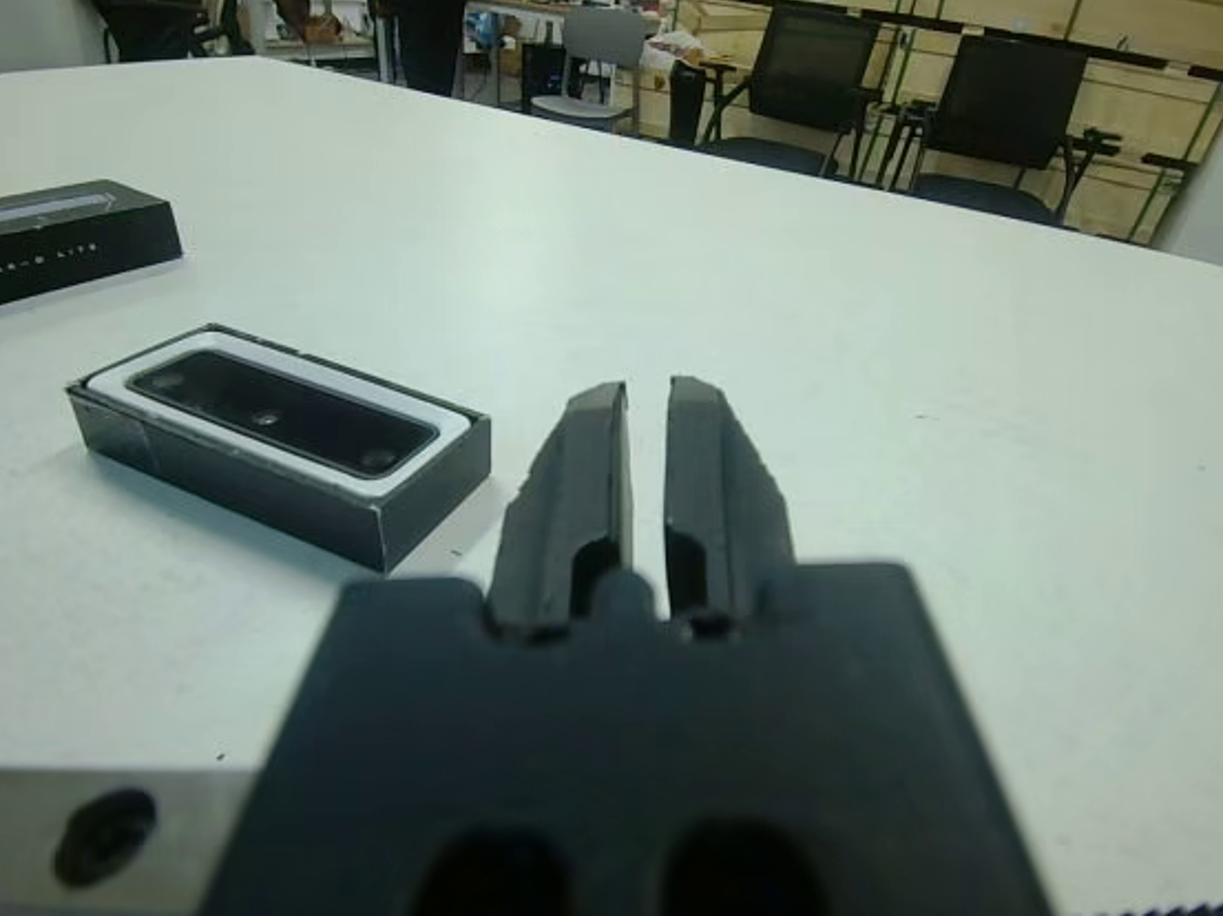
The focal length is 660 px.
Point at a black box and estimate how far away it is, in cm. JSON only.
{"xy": [348, 461], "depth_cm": 16.6}
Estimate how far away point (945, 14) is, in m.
2.542
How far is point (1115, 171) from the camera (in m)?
2.504
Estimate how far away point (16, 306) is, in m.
0.251
